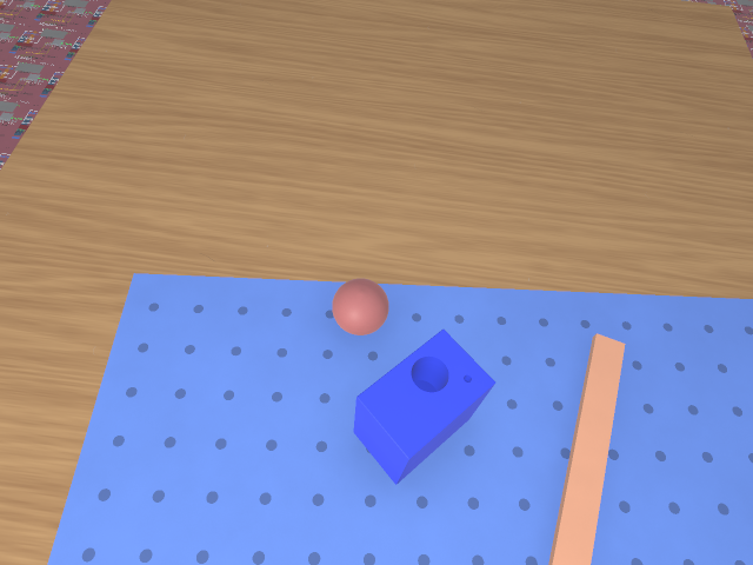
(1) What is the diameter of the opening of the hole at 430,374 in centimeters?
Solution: 2.3 centimeters
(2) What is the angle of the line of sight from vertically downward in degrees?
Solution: 31 degrees
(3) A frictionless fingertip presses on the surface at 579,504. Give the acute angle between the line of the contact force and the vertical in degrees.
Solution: 0 degrees
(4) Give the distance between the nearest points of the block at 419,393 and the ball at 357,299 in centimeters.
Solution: 4.4 centimeters
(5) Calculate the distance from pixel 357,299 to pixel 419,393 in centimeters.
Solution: 9.5 centimeters
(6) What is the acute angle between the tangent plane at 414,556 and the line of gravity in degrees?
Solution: 90 degrees
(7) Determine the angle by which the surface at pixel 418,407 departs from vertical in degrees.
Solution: 90 degrees
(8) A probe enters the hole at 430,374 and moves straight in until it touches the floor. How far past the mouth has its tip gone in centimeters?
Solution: 4.1 centimeters
